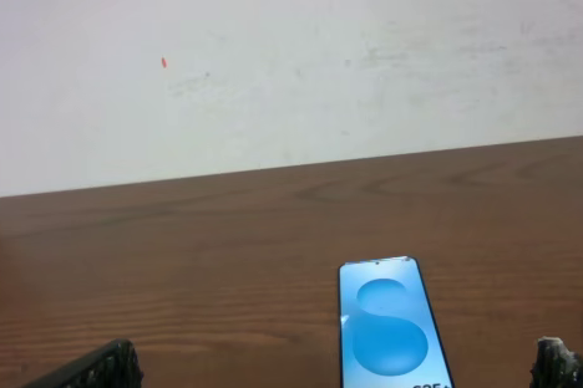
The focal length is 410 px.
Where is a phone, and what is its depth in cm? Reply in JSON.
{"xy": [396, 381], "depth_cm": 27.0}
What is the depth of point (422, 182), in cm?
53.3
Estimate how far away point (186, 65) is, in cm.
53.6
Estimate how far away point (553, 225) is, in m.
0.423
